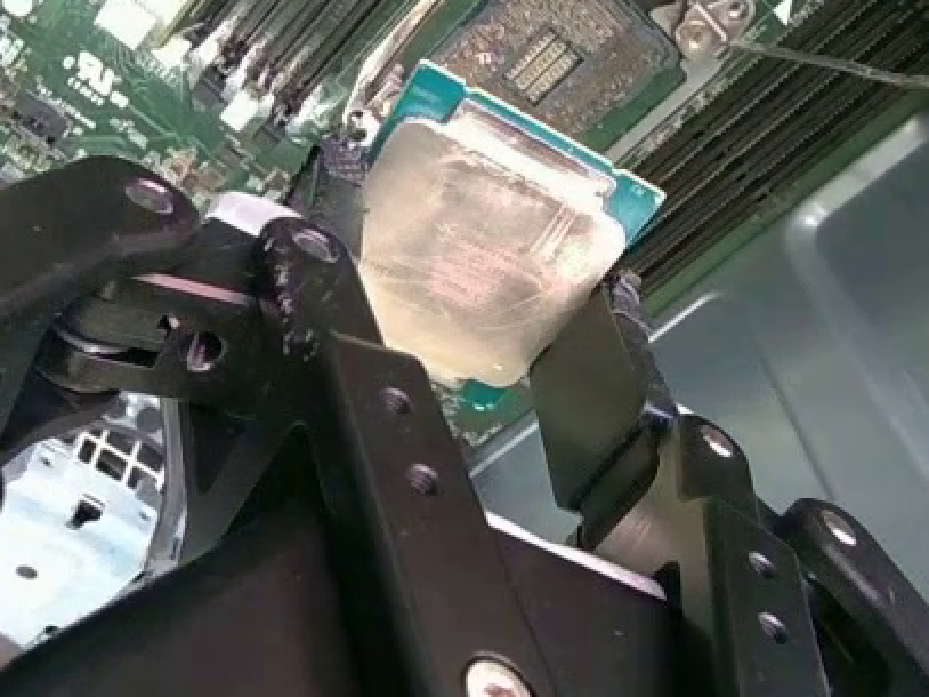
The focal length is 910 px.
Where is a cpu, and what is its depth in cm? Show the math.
Pixel: (491, 257)
Endpoints: (364, 179), (581, 302)
Size in pixels = √((581 − 364)² + (302 − 179)²) = 249 px
Actual size ≈ 4.1 cm
Depth = focal length × actual size / size in pixels = 910 × 4.1 / 249 = 15.0 cm
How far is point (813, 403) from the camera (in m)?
0.23
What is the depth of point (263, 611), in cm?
6.8
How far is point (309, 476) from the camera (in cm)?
8.9
